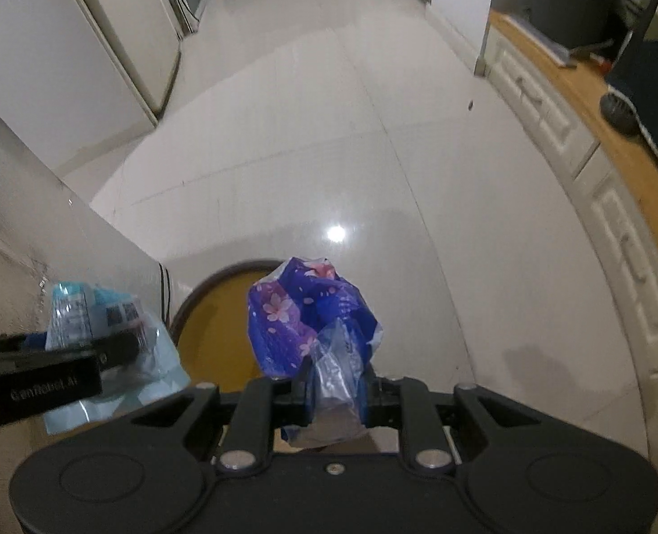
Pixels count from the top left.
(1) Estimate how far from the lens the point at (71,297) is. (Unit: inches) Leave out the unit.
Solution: 6.1
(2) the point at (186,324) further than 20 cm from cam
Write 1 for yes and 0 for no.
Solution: 1
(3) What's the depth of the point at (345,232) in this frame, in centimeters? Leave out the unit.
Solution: 70.3
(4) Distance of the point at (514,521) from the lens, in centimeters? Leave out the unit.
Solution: 3.3
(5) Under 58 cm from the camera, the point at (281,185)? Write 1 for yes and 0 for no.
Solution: 0
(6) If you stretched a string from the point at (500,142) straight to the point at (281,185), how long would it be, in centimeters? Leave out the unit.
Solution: 57.8
